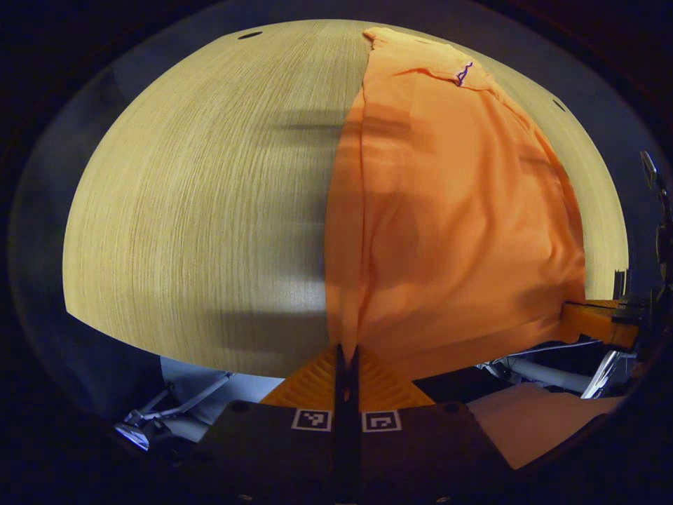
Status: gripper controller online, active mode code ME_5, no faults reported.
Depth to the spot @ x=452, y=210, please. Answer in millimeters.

158mm from the camera.

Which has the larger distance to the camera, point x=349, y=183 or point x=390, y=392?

It would be point x=349, y=183.

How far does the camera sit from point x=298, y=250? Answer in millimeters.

Roughly 156mm from the viewpoint.

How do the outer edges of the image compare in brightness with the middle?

The outer edges are very dark, while the middle is brightly lit.

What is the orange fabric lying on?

The orange fabric is lying on a wood-grained tabletop.

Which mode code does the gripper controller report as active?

ME_5

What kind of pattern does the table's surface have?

Fine wood-grain lines

